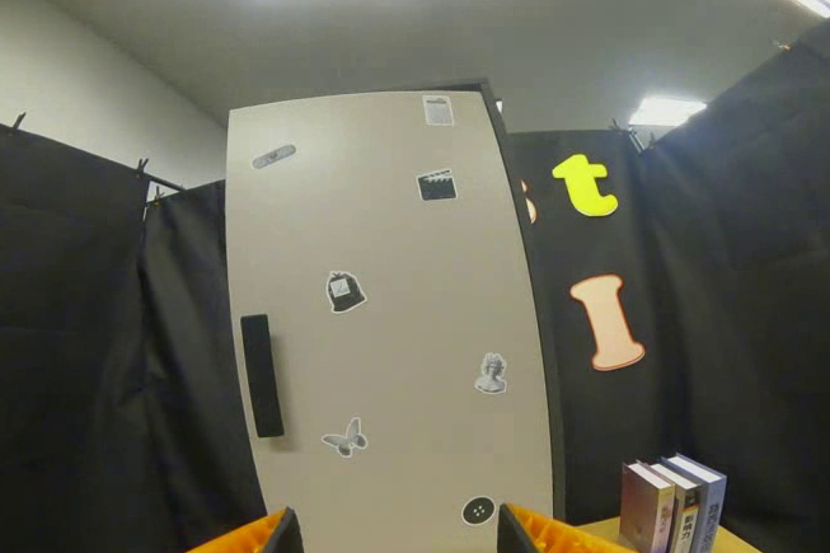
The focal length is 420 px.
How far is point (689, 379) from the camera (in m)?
0.909
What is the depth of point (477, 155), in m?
0.376
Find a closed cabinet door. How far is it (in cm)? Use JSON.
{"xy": [393, 347], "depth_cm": 35.8}
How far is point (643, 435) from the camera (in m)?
0.951
